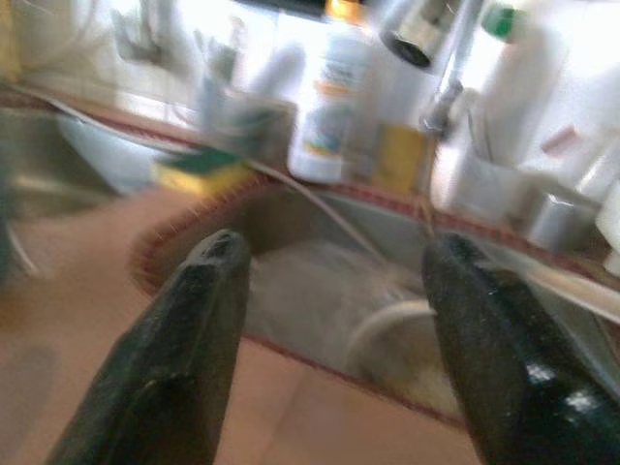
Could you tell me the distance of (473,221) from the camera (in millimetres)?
521

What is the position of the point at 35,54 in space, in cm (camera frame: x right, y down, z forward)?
(-53.4, -33.6, 74.9)

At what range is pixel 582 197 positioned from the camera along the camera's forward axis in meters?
0.468

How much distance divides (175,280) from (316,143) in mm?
464

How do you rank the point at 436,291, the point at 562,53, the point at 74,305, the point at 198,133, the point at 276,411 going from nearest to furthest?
the point at 436,291, the point at 276,411, the point at 74,305, the point at 562,53, the point at 198,133

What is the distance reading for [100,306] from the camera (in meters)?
0.251

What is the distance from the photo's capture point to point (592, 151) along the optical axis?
46.1 cm

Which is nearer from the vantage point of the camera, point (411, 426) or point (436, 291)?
point (436, 291)

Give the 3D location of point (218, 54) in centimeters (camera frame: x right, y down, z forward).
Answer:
(-12.9, -24.2, 53.9)

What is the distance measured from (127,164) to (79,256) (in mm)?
406

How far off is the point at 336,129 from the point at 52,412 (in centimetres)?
42.6

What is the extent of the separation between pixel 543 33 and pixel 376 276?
0.365 meters

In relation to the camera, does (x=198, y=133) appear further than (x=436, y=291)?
Yes

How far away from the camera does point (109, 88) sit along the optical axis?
72.1 centimetres

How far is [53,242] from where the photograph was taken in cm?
30.5

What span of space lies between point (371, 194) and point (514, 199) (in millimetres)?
187

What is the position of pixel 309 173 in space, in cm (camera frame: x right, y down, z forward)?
(-0.2, -7.5, 53.8)

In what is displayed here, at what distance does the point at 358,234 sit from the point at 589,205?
0.914 ft

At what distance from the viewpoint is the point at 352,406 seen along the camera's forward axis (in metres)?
0.217

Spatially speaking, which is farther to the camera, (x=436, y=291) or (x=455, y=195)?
(x=455, y=195)

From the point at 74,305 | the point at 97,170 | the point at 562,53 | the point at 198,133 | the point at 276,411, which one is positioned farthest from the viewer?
the point at 97,170

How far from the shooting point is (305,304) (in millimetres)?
478

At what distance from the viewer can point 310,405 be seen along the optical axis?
21.2cm
